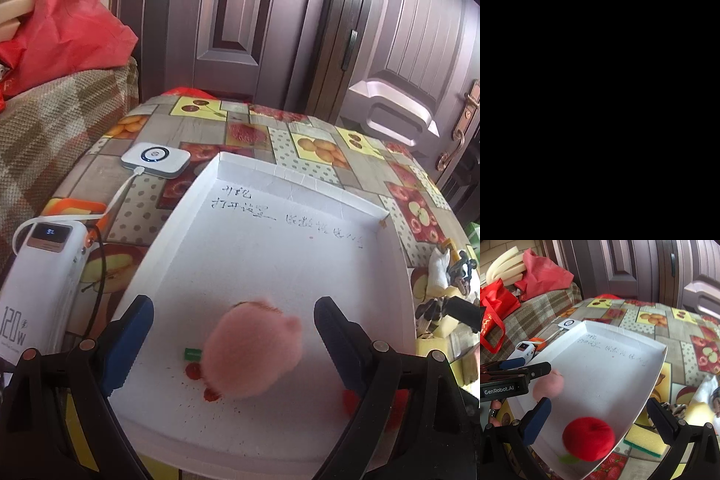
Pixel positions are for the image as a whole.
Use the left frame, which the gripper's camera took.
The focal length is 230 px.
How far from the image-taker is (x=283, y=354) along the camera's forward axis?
139mm

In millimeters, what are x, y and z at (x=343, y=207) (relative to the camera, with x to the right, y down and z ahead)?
(141, -44, 285)

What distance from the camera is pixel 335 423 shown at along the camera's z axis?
13.7cm

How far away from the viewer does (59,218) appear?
0.566 ft

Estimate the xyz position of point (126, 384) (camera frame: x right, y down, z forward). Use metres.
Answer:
(-0.088, 0.114, 0.137)

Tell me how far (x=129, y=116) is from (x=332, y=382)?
21.91 inches

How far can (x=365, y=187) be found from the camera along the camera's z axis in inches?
14.78

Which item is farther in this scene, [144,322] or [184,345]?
[184,345]

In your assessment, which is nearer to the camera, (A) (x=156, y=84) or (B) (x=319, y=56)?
(B) (x=319, y=56)

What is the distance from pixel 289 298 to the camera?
210 mm

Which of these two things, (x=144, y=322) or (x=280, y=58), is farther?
(x=280, y=58)

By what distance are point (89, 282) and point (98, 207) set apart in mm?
99

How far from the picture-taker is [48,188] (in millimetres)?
312

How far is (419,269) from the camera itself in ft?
0.896

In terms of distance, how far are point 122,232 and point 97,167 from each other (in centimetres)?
14.0

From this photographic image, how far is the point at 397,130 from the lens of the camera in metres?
0.701

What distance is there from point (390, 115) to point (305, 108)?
40.8 cm
